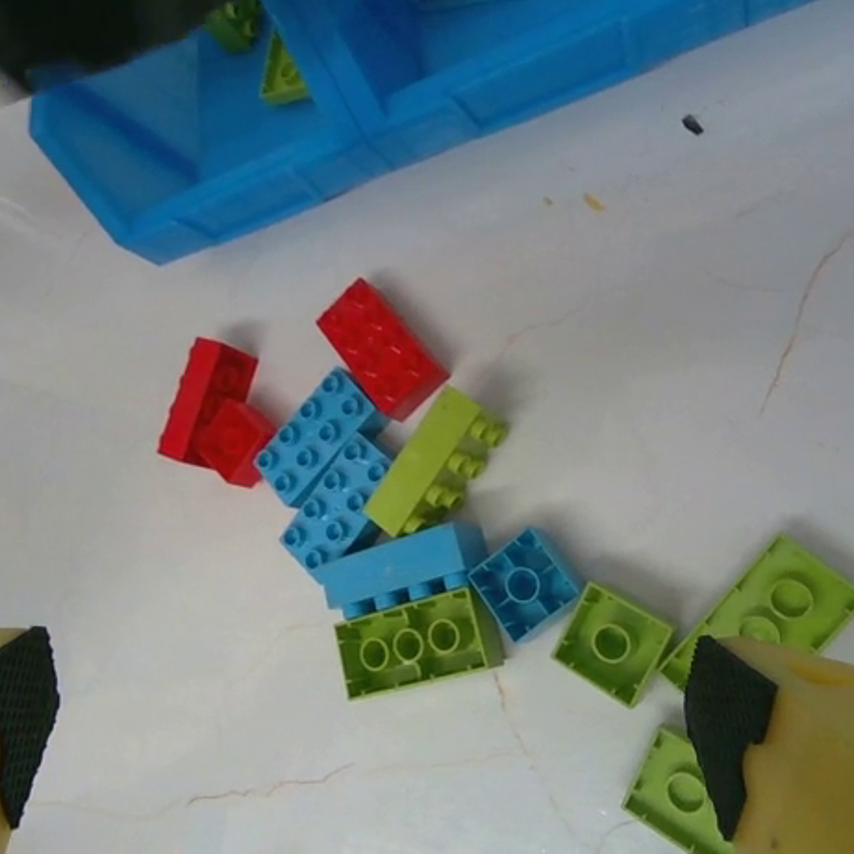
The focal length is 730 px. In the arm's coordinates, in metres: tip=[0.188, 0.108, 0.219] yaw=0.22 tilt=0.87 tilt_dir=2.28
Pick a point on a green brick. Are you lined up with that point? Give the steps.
Green brick: at (614, 641)
Going straight down, the gripper lands at: (635, 633)
Gap right in the image ≈ -0.008 m
Gap up in the image ≈ -0.003 m
Image right, in the arm's axes = (cos(yaw), sin(yaw)) = (cos(0.22), sin(0.22)) = (0.976, 0.218)
Image up, in the arm's axes = (-sin(yaw), cos(yaw)) = (-0.218, 0.976)
Move = gap right × image right + gap up × image up = -0.008 × (0.976, 0.218) + (-0.003) × (-0.218, 0.976) = (-0.007, -0.005) m
Goal = tip + move = (0.188, 0.108) + (-0.007, -0.005) = (0.181, 0.103) m
Length of the move = √((-0.007)² + (-0.005)²) = 0.009 m
Lined up (within 0.02 m)? 0.009 < 0.02, so yes
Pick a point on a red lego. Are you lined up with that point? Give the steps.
Red lego: at (395, 371)
Going straight down, the gripper lands at: (635, 633)
Gap right in the image ≈ -0.093 m
Gap up in the image ≈ 0.111 m
Image right, in the arm's axes = (cos(yaw), sin(yaw)) = (cos(0.22), sin(0.22)) = (0.976, 0.218)
Image up, in the arm's axes = (-sin(yaw), cos(yaw)) = (-0.218, 0.976)
Move = gap right × image right + gap up × image up = -0.093 × (0.976, 0.218) + 0.111 × (-0.218, 0.976) = (-0.115, 0.088) m
Goal = tip + move = (0.188, 0.108) + (-0.115, 0.088) = (0.073, 0.196) m
Length of the move = √((-0.115)² + 0.088²) = 0.145 m
Lined up (within 0.02 m)? 0.145 ≥ 0.02, so no
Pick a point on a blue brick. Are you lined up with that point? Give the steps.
Blue brick: at (527, 584)
Going straight down, the gripper lands at: (635, 633)
Gap right in the image ≈ -0.039 m
Gap up in the image ≈ 0.018 m
Image right, in the arm's axes = (cos(yaw), sin(yaw)) = (cos(0.22), sin(0.22)) = (0.976, 0.218)
Image up, in the arm's axes = (-sin(yaw), cos(yaw)) = (-0.218, 0.976)
Move = gap right × image right + gap up × image up = -0.039 × (0.976, 0.218) + 0.018 × (-0.218, 0.976) = (-0.042, 0.009) m
Goal = tip + move = (0.188, 0.108) + (-0.042, 0.009) = (0.146, 0.117) m
Length of the move = √((-0.042)² + 0.009²) = 0.043 m
Lined up (within 0.02 m)? 0.043 ≥ 0.02, so no
